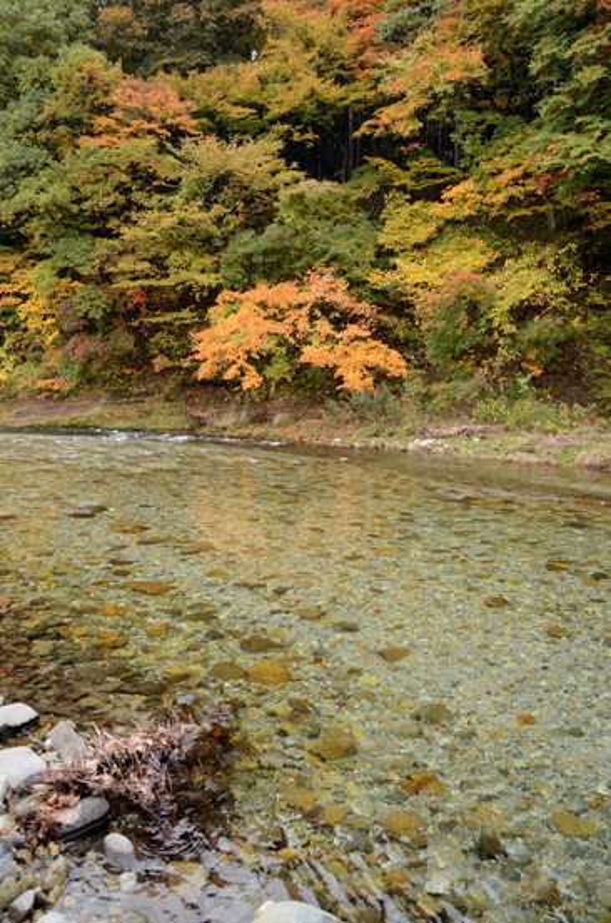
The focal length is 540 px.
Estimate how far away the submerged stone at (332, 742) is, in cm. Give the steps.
Opposite edges: (309, 745), (356, 745)
True size ≈ 18.2 cm
Apparent size = 356 - 309 = 47 px
Distance from the camera = focal length × true size / apparent size = 540 × 18.2 / 47 = 209.1 cm
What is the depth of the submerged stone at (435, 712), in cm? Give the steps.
Opposite edges: (413, 715), (452, 715)
True size ≈ 16.6 cm
Apparent size = 452 - 413 = 39 px
Distance from the camera = focal length × true size / apparent size = 540 × 16.6 / 39 = 229.8 cm
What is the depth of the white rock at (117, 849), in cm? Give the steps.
Opposite edges: (119, 833), (119, 869)
True size ≈ 10.1 cm
Apparent size = 869 - 833 = 36 px
Distance from the camera = focal length × true size / apparent size = 540 × 10.1 / 36 = 151.5 cm
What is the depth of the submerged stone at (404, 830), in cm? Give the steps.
Opposite edges: (383, 828), (425, 828)
True size ≈ 13.3 cm
Apparent size = 425 - 383 = 42 px
Distance from the camera = focal length × true size / apparent size = 540 × 13.3 / 42 = 171.0 cm
